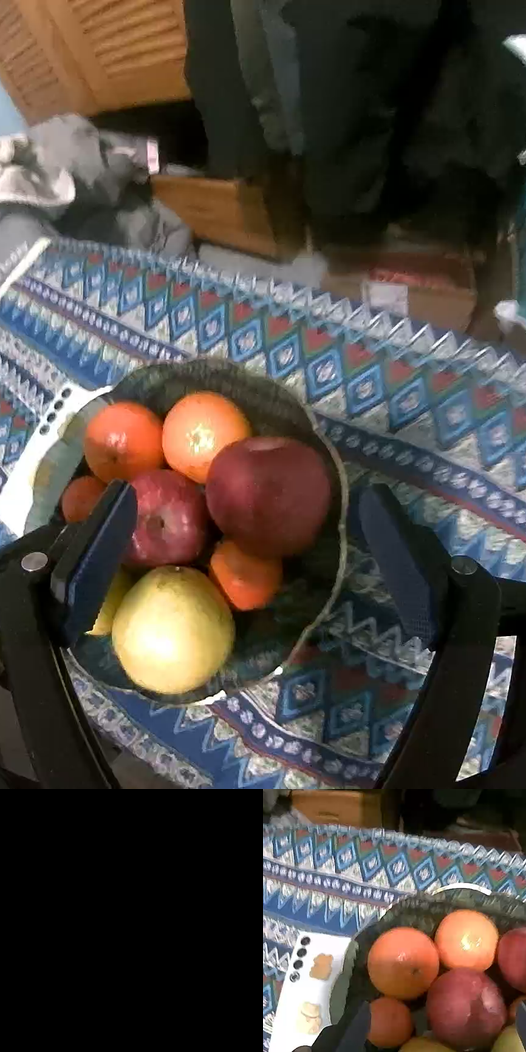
Where along the depth axis is the dark woven basket seen at (402, 909), counting from the camera?

24.9 cm

i need the depth for the spot at (300, 910)

30.2 cm

Please tell me the depth of the spot at (303, 1028) as seen from the camera.

22.6 cm

The spot at (300, 910) and the dark woven basket seen at (402, 909): distance?

13.9 cm

Report the depth value at the spot at (488, 1009).

17.6 cm

